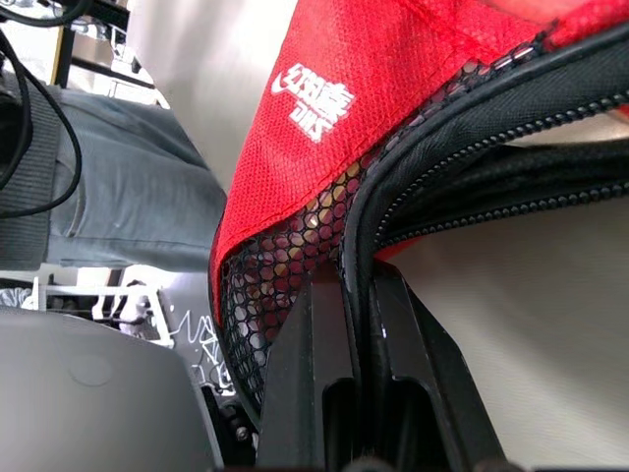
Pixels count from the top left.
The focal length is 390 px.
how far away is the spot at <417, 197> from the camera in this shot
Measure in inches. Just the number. 3.5
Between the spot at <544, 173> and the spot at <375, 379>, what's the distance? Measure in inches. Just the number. 2.3
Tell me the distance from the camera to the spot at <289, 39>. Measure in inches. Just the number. 4.8
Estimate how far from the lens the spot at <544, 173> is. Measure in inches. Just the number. 3.3
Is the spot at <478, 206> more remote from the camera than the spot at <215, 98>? no
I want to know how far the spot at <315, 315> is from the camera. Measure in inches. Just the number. 2.7
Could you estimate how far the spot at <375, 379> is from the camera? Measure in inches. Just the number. 2.5
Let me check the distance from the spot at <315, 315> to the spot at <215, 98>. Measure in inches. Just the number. 8.7
